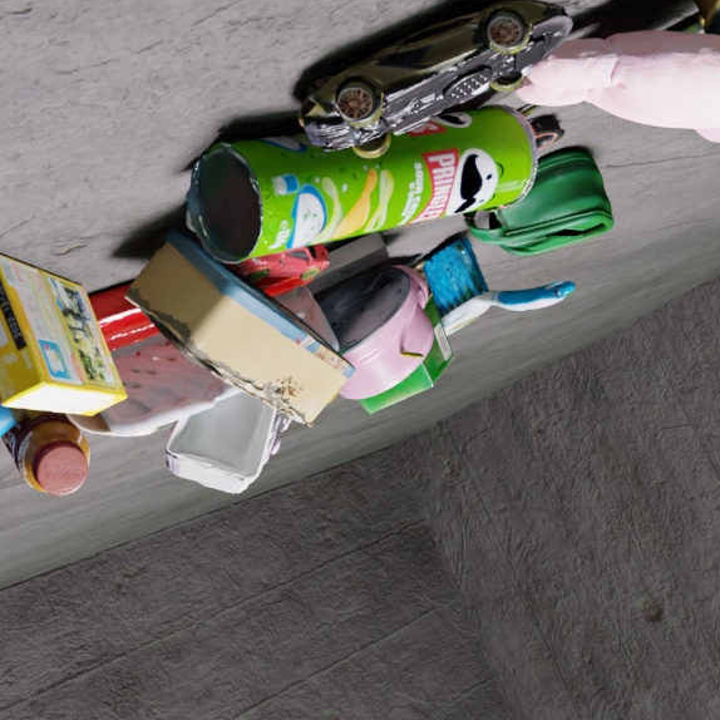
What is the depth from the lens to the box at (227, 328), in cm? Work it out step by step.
Opposite edges: (145, 266), (332, 401)
Physical span across the view ≈ 15.9 cm
Span in pixels = sqrt((332 - 145)^2 + (401 - 266)^2) = 231 px
Focal length ≈ 1150 px
Depth = focal length * physical span / span in pixels = 1150 * 15.9 / 231 = 79.2 cm
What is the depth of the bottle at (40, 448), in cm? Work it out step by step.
Opposite edges: (3, 440), (87, 441)
Physical span across the view ≈ 6.9 cm
Span in pixels = sqrt((87 - 3)^2 + (441 - 440)^2) = 84 px
Depth = focal length * physical span / span in pixels = 1150 * 6.9 / 84 = 94.5 cm
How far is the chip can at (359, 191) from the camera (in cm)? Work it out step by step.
Opposite edges: (186, 209), (537, 160)
Physical span across the view ≈ 22.2 cm
Span in pixels = sqrt((537 - 186)^2 + (209 - 160)^2) = 354 px
Depth = focal length * physical span / span in pixels = 1150 * 22.2 / 354 = 72.1 cm
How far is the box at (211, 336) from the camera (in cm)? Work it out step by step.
Opposite edges: (72, 418), (350, 370)
Physical span across the view ≈ 21.6 cm
Span in pixels = sqrt((350 - 72)^2 + (418 - 370)^2) = 282 px
Depth = focal length * physical span / span in pixels = 1150 * 21.6 / 282 = 88.1 cm
